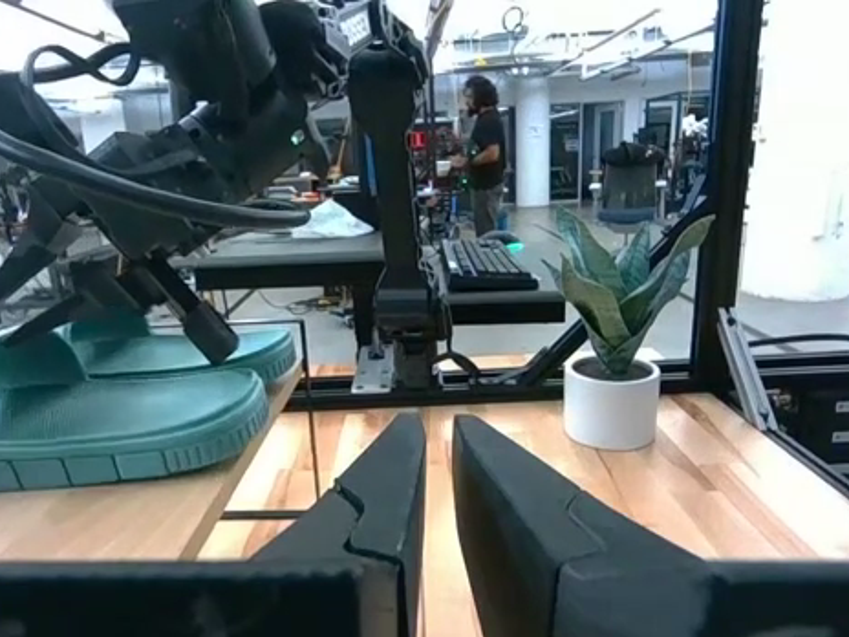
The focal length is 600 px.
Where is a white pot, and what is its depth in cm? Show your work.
Pixel: (612, 405)
Edge pixels: (565, 402), (658, 405)
Apparent size = √((658 − 565)² + (405 − 402)²) = 93 px
Real size ≈ 9.2 cm
Depth = focal length × real size / apparent size = 600 × 9.2 / 93 = 59.4 cm
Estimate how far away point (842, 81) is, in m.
3.257
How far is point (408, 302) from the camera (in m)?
0.699
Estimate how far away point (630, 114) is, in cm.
412.8
